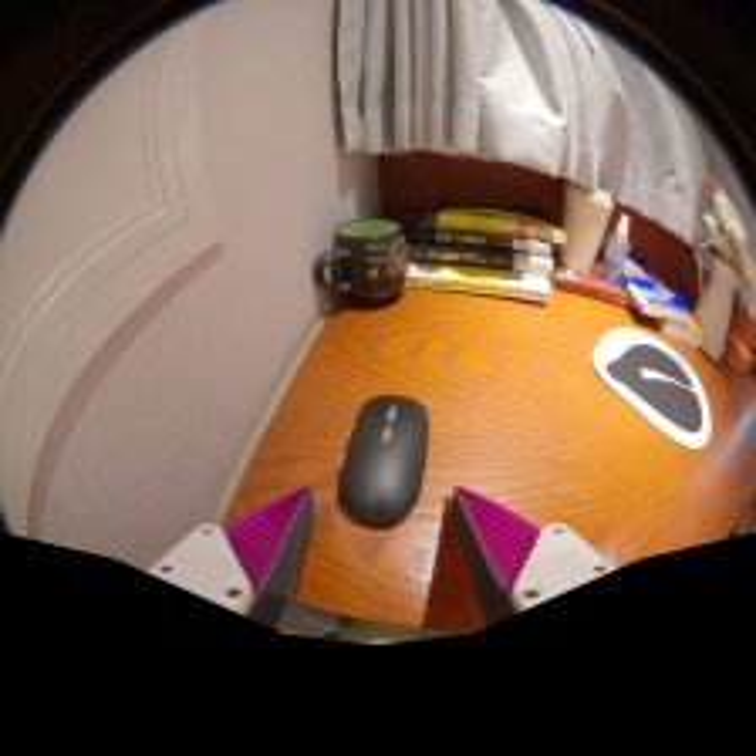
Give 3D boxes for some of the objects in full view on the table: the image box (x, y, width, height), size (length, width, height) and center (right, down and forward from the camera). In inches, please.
- black computer mouse: [338, 395, 91, 131]; [3.8, 2.2, 1.3]; [0.2, 2.4, 8.2] in

